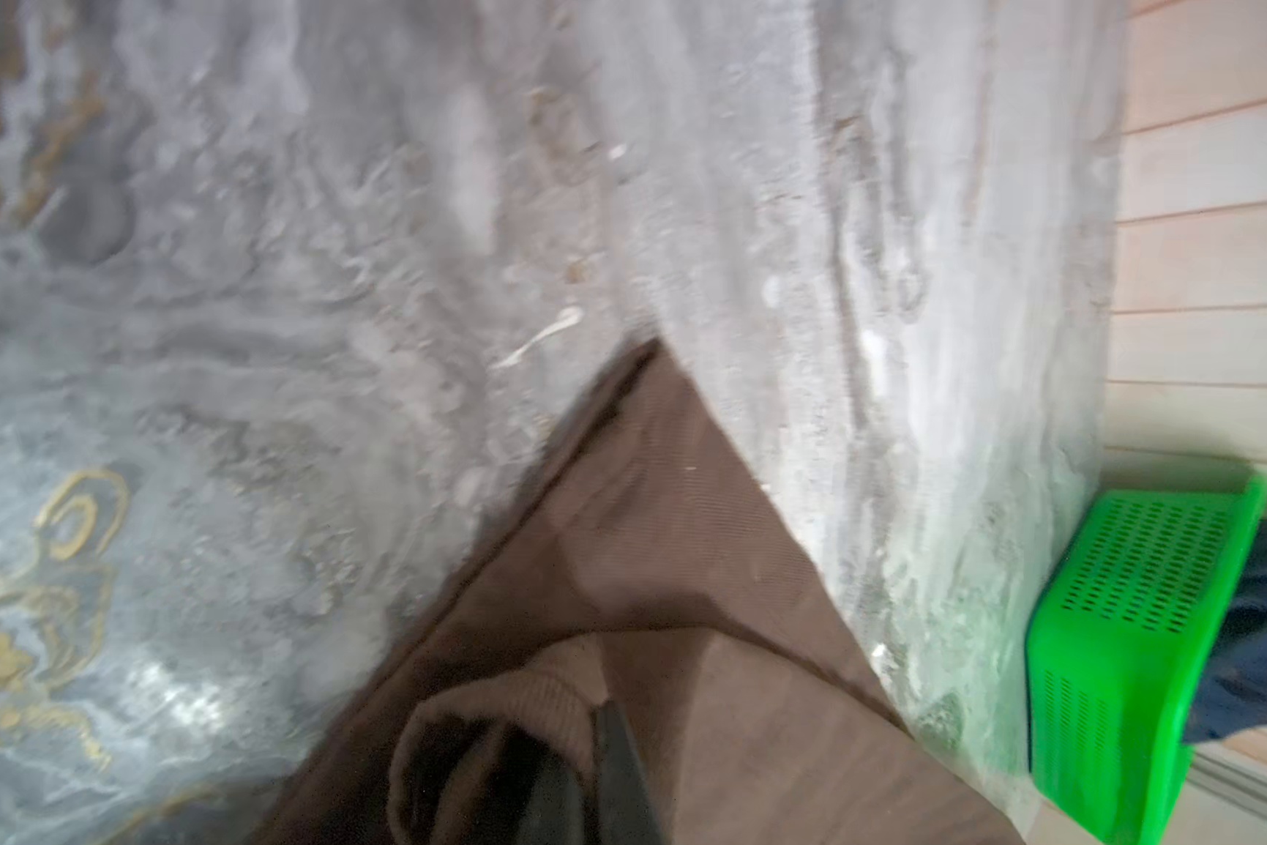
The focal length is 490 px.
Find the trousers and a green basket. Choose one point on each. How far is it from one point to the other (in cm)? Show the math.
Trousers: at (668, 494), depth ~ 16.2 cm
Green basket: at (1132, 648), depth ~ 38.1 cm
Gap across the image ~ 41.7 cm
Depth gap = 38.1 - 16.2 = 21.9 cm
Total distance = sqrt(gap across the image**2 + depth gap**2) = sqrt(41.7**2 + 21.9**2) = 47.1 cm
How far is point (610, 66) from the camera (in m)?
0.13
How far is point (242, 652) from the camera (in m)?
0.11
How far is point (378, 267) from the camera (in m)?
0.11
